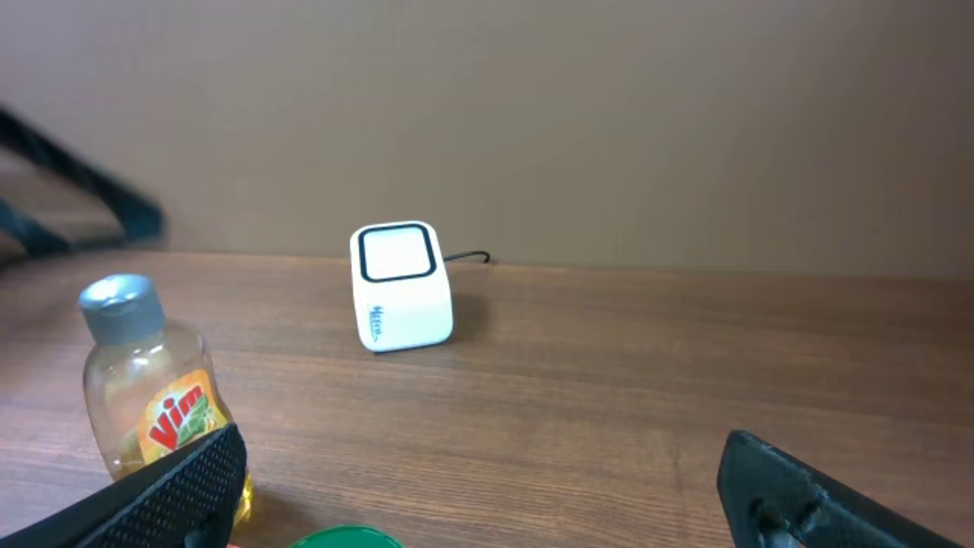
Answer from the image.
The estimated width of the white scanner is 9 centimeters.
